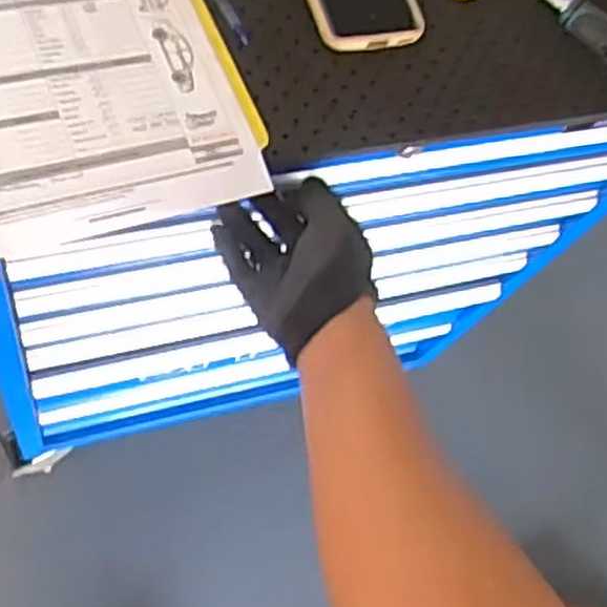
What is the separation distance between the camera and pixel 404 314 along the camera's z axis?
122.7cm

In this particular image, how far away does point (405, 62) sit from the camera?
0.618m

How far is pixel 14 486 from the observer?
4.402ft

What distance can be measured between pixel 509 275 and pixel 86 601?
2.838 ft

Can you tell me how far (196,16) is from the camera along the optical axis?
22.69 inches

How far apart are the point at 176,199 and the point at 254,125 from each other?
83mm

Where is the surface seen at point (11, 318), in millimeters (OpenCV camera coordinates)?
(-255, 13, 704)

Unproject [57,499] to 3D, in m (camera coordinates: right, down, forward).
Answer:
(-0.413, 0.328, 1.361)

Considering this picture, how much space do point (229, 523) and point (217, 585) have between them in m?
0.099

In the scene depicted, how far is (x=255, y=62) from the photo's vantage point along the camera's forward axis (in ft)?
1.905

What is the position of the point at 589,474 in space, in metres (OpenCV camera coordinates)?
(0.580, 0.345, 1.670)

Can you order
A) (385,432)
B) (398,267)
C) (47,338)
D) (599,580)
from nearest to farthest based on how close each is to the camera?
(385,432) < (47,338) < (398,267) < (599,580)

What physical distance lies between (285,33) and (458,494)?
1.196ft

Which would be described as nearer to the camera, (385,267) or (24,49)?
(24,49)

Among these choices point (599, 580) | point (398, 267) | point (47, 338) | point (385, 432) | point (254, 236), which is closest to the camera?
point (385, 432)

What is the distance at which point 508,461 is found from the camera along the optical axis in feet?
5.788

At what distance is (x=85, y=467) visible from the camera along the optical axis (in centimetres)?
137.0

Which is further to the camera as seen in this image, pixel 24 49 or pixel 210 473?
pixel 210 473

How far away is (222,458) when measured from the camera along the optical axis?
1.358 meters

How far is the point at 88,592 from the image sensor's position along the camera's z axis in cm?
134.9

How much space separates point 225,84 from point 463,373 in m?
1.325

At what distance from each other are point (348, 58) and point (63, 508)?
3.354 feet

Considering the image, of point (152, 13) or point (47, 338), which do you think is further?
point (47, 338)
